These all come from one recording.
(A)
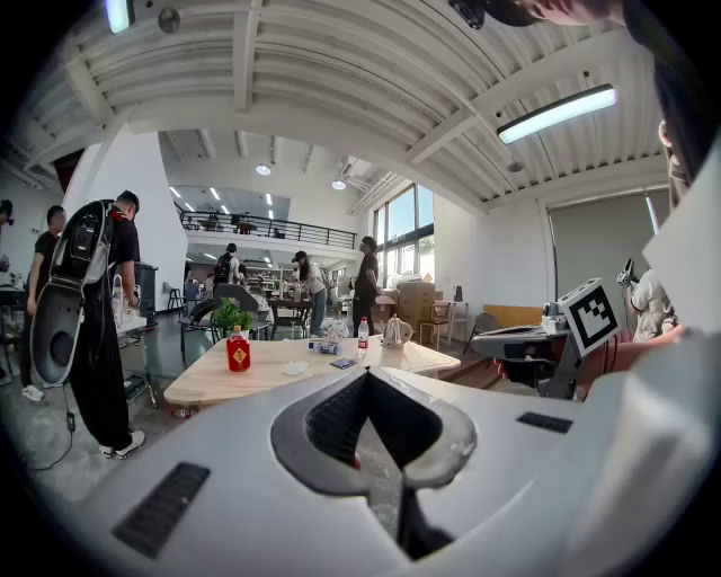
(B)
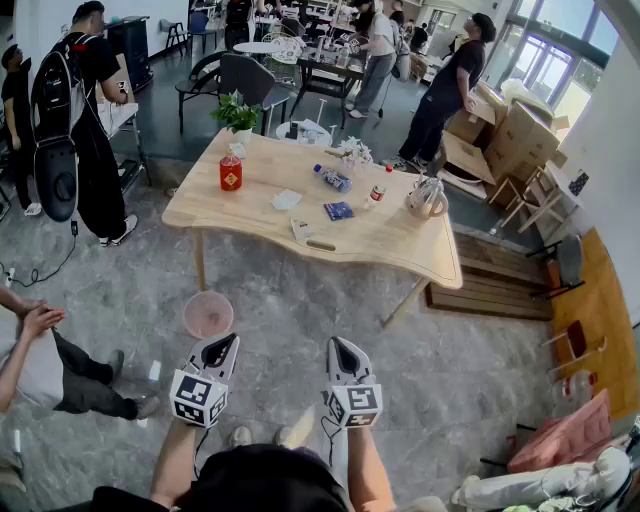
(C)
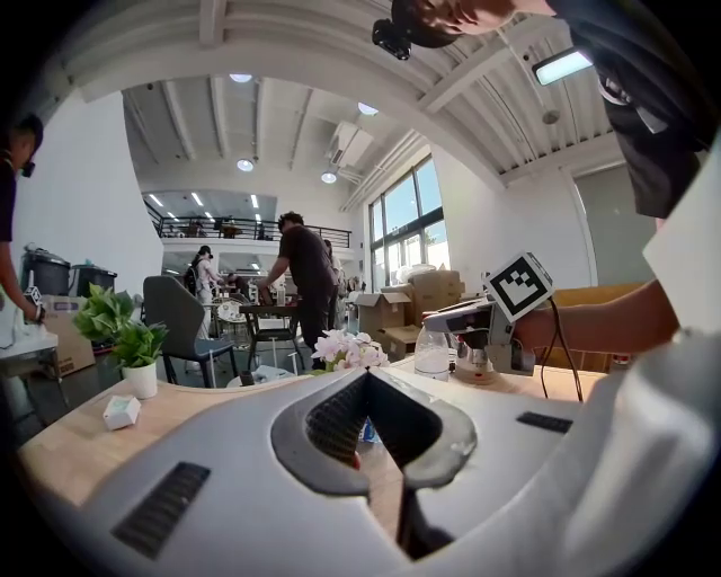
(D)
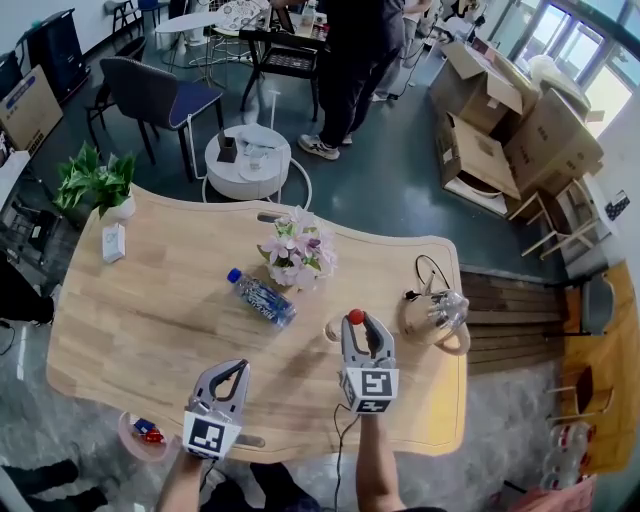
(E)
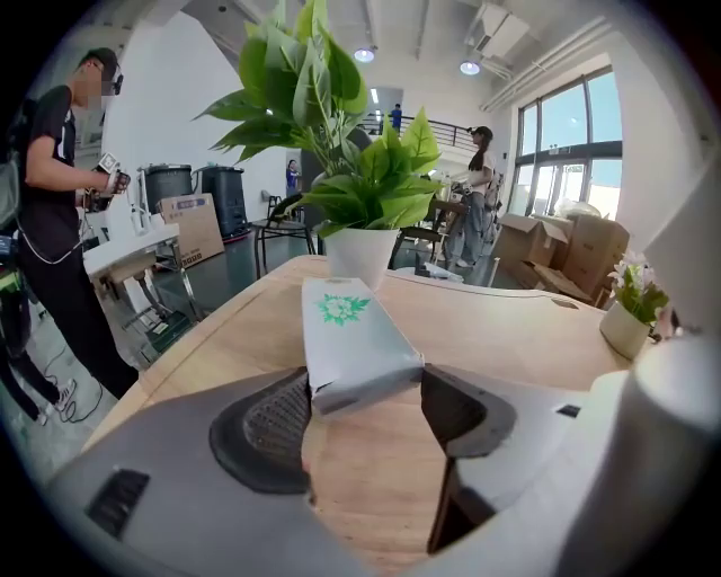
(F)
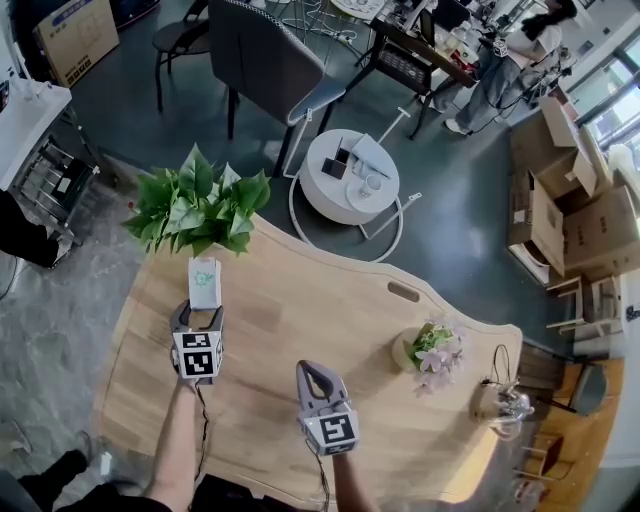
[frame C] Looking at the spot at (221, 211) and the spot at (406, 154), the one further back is the spot at (221, 211).
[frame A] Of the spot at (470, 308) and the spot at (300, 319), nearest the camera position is the spot at (300, 319).
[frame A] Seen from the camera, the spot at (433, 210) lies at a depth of 3.88 m.
